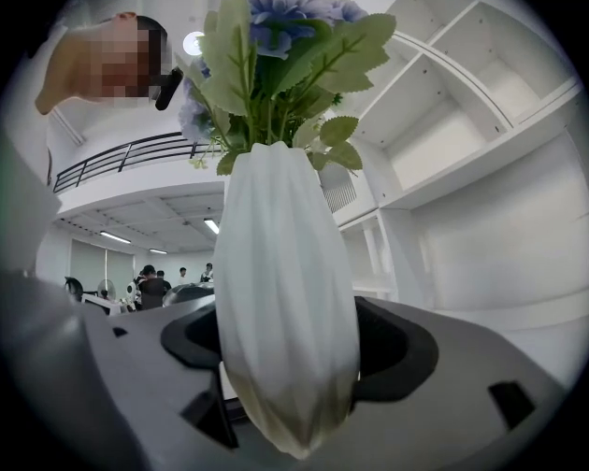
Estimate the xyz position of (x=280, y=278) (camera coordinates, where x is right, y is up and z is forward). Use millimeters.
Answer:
(-7, -20, 64)

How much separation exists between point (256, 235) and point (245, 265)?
0.016m

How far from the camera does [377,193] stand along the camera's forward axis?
1.269 feet

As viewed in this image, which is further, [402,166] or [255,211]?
[402,166]

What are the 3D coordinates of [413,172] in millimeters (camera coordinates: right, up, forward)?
(483, 253, 440)

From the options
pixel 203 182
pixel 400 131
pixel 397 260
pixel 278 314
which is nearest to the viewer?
pixel 278 314

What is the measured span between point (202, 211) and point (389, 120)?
3421mm

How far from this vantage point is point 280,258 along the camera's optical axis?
66 millimetres

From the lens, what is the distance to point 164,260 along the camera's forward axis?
3693 millimetres

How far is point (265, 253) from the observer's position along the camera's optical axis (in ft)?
0.222

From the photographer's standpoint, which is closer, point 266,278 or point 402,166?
point 266,278

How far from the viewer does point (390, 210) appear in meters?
0.391

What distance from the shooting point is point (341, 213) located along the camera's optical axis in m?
0.534

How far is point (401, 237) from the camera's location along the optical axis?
383 mm

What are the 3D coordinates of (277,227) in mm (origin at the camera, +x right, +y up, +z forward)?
(-9, 4, 70)

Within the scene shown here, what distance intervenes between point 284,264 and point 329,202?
58.3cm

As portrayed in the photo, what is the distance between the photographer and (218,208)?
294.0 cm

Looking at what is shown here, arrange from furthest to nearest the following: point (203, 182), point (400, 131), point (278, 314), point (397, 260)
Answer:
point (203, 182)
point (400, 131)
point (397, 260)
point (278, 314)

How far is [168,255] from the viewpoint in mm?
3779

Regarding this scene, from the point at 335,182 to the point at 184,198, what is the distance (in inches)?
113.40

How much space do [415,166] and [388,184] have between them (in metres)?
0.175

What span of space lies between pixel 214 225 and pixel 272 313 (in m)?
3.562

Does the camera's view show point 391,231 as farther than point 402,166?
No
